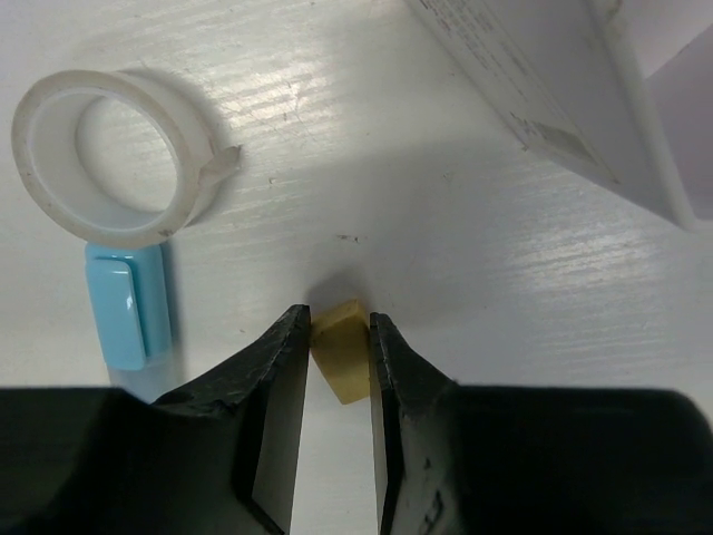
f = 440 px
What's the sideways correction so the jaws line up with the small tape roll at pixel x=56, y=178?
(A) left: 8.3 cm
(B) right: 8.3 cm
A
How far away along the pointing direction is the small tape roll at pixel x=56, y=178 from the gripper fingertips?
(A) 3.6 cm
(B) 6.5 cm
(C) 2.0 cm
C
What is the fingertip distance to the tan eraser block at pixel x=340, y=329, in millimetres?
5 mm
